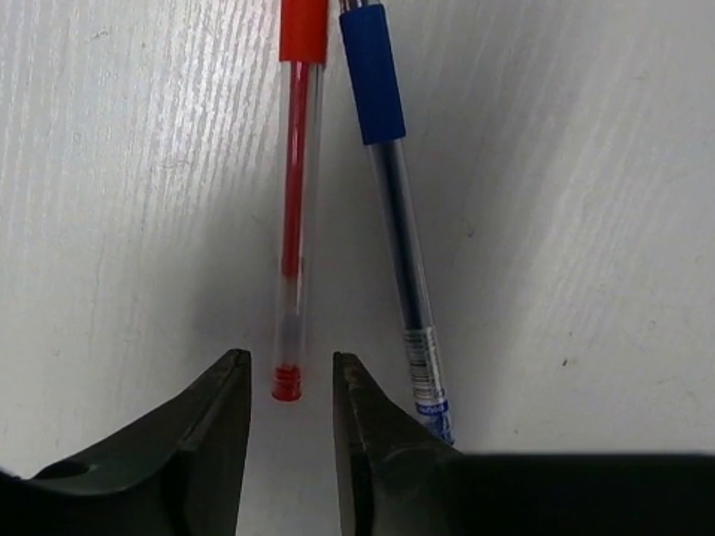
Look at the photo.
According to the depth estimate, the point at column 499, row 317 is 15.9 centimeters from the camera.
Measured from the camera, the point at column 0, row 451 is 15.8 centimeters away.
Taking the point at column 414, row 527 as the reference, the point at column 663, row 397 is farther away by 12.4 centimeters.
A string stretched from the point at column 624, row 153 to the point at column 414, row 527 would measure 13.1 centimeters.
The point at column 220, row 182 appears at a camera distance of 14.4 centimeters.
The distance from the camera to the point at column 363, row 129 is 13.9 centimeters.
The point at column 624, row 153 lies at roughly 15.1 centimeters from the camera.
